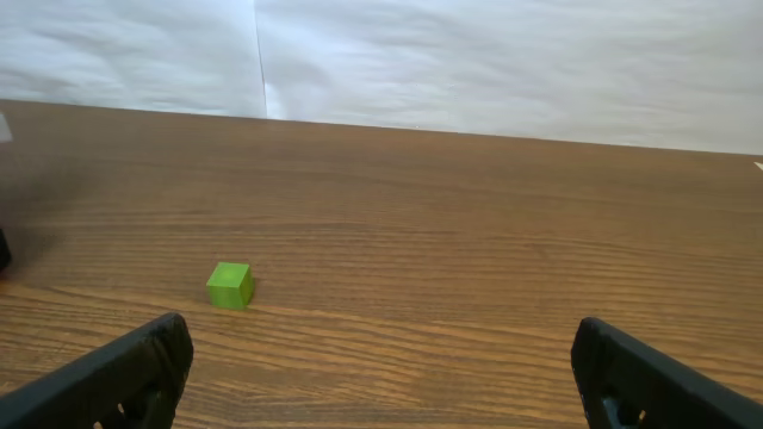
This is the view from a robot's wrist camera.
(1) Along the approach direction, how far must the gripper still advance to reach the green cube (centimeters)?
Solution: 17.4 cm
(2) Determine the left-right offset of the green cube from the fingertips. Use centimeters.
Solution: 12.2 cm to the left
